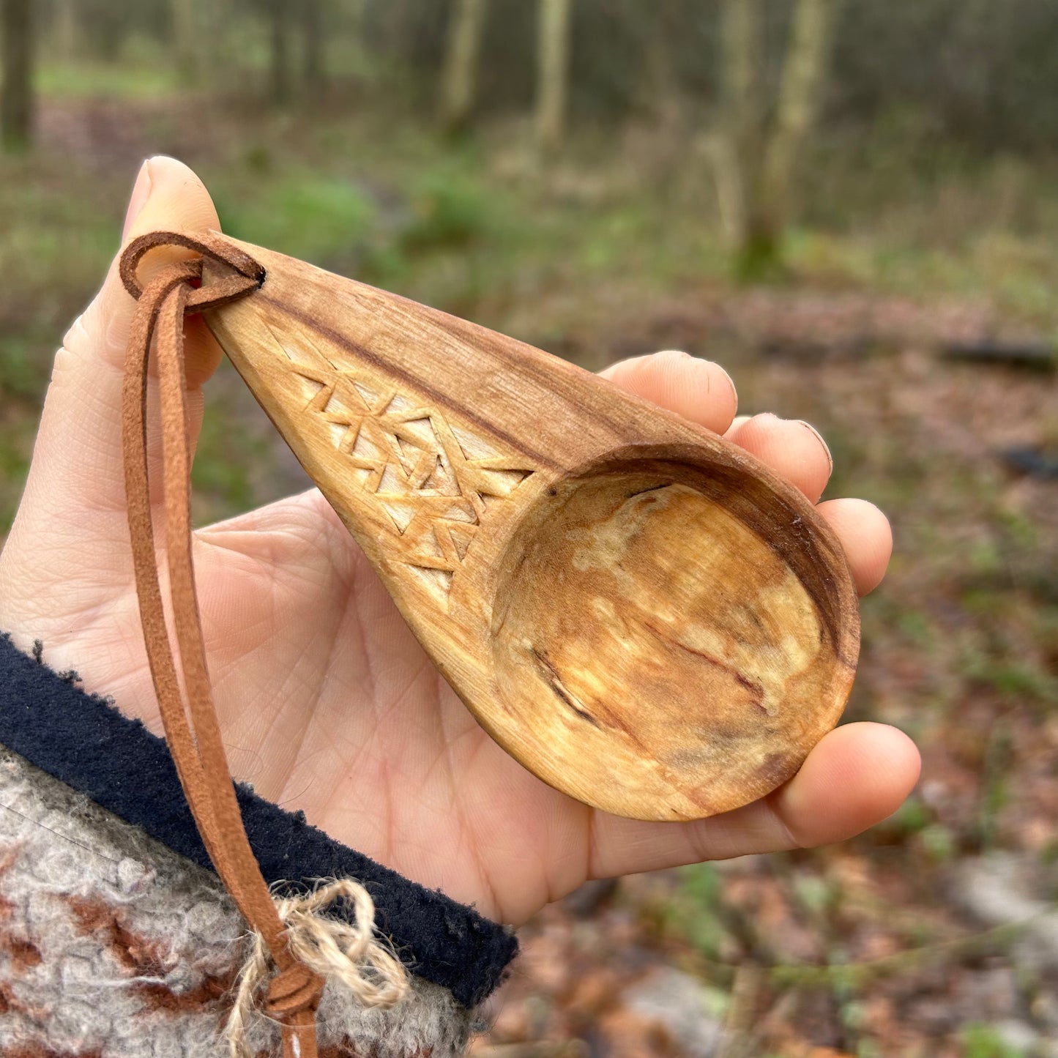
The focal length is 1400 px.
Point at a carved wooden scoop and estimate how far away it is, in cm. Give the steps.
Pixel: (563, 546)
Edges: (209, 266), (806, 747)
Size in pixels = √((806 - 209)² + (747 - 266)²) = 767 px
Physical size ≈ 12.0 cm
Distance from the camera = focal length · physical size / size in pixels = 1400 · 12.0 / 767 = 21.9 cm
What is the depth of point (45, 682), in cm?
19.9
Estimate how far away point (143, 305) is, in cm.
20.2
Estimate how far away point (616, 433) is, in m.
0.217
